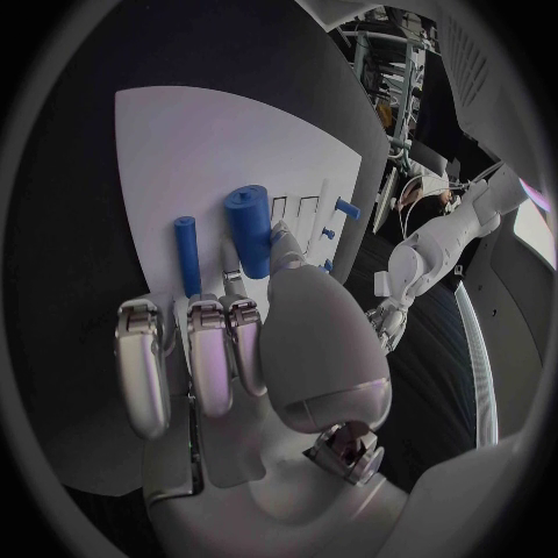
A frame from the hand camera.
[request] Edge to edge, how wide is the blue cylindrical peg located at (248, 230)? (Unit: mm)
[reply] 31 mm
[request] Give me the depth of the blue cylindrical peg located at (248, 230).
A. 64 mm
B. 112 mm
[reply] B
